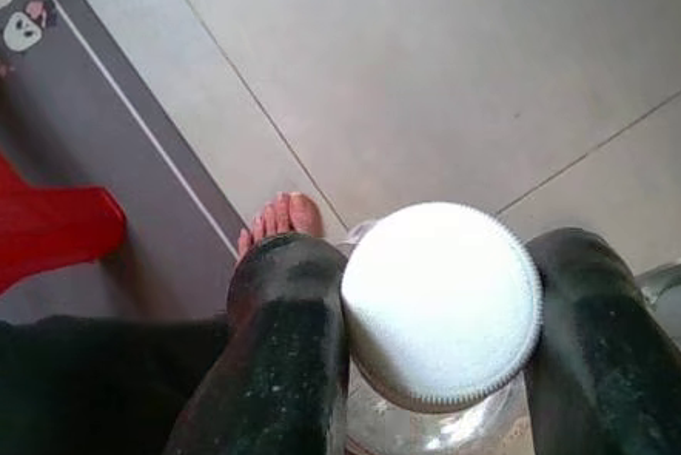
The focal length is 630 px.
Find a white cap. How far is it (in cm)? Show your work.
Position in the image: (441, 292)
Edges: (441, 202), (441, 411)
Apparent size = 411 - 202 = 209 px
Actual size ≈ 2.8 cm
Distance = focal length * actual size / apparent size = 630 * 2.8 / 209 = 8.4 cm
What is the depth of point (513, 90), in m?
0.613
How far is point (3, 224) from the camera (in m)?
0.545
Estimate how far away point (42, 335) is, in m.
0.275
